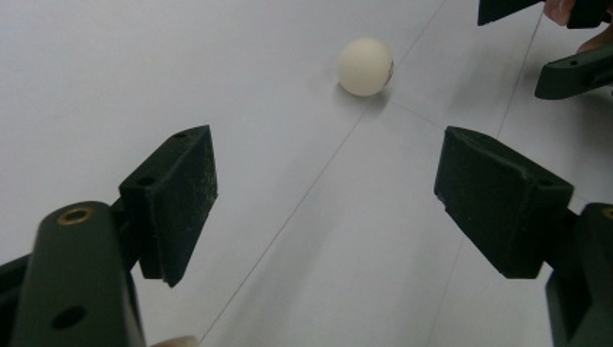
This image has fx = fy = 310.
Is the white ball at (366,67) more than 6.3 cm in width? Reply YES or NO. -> NO
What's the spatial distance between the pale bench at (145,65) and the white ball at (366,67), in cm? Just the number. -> 16.2
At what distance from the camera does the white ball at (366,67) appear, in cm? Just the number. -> 20.9
